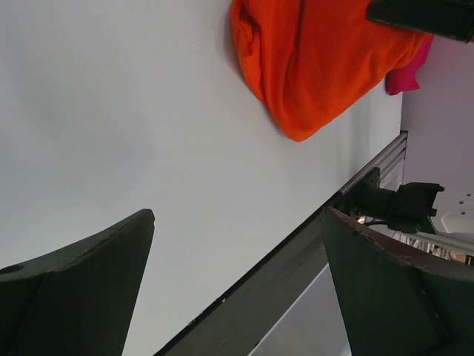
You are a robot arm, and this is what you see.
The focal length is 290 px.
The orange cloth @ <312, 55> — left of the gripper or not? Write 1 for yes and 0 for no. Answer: 0
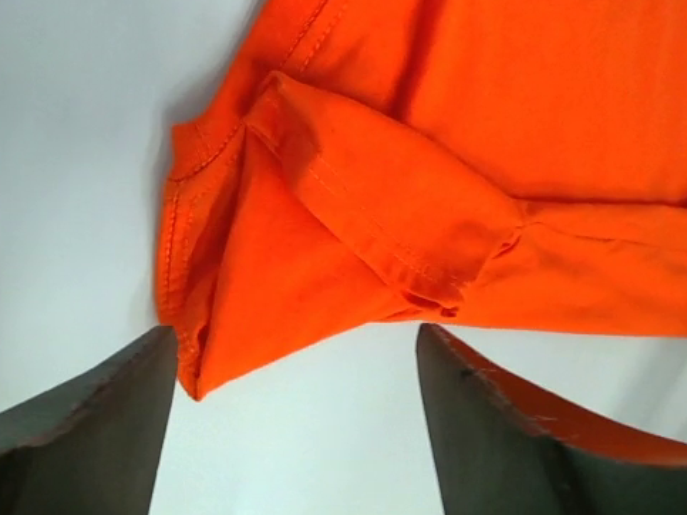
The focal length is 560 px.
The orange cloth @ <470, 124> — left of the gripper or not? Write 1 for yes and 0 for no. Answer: 0
